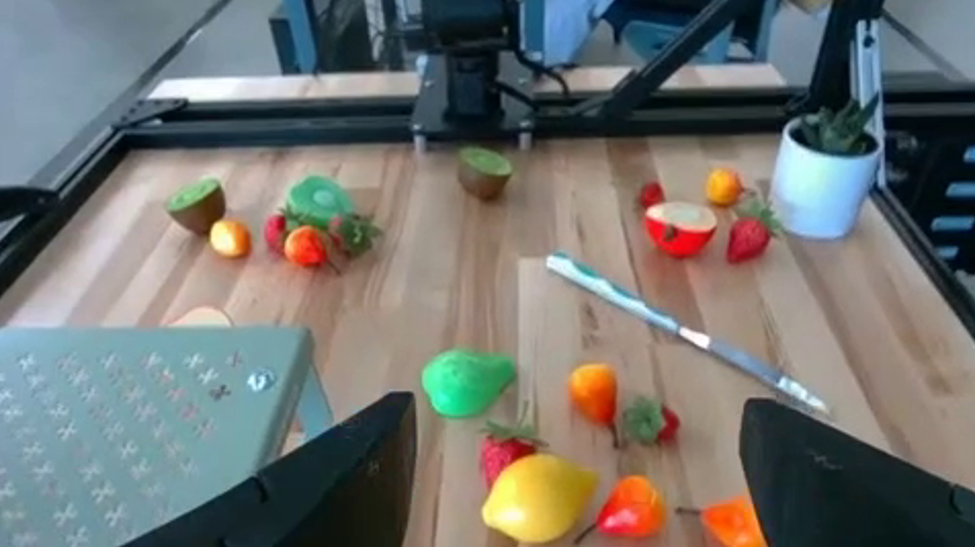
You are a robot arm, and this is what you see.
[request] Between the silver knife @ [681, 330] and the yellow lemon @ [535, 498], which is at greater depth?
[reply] The silver knife
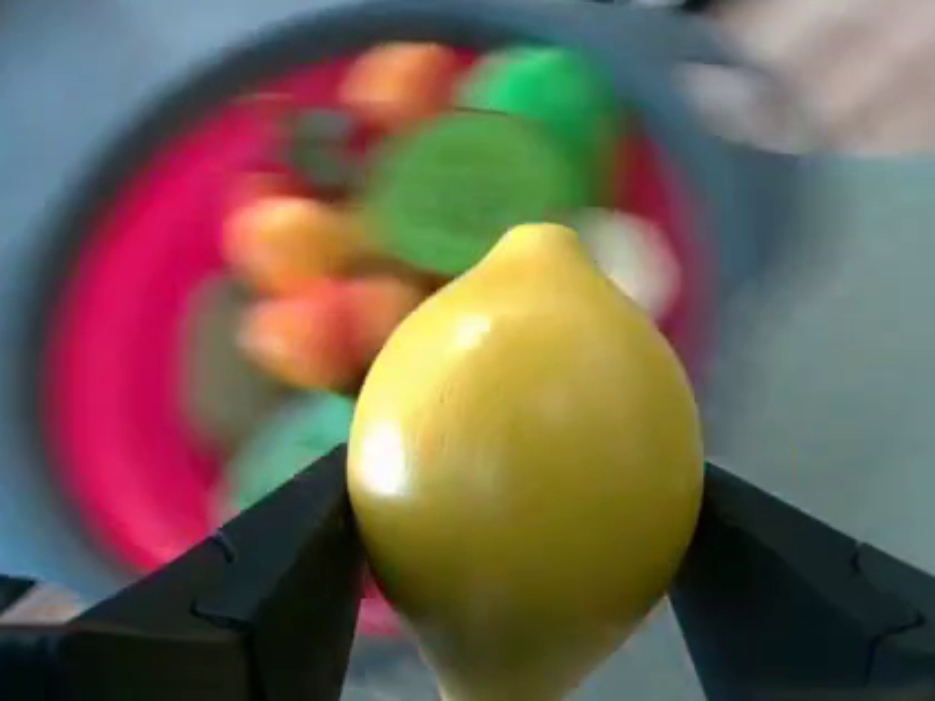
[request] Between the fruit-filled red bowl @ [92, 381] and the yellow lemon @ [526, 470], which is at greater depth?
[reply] The fruit-filled red bowl
